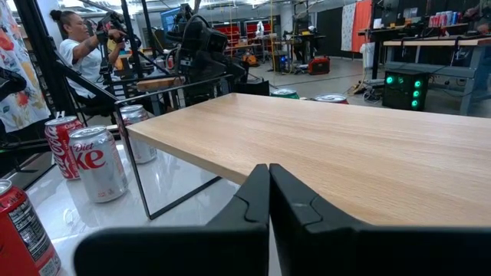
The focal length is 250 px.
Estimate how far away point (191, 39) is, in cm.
50.8
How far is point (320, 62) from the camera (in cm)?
425.6
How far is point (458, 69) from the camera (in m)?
2.97
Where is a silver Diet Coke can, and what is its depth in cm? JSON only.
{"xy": [147, 156], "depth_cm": 56.5}
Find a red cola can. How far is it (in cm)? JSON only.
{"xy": [58, 126], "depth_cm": 48.2}
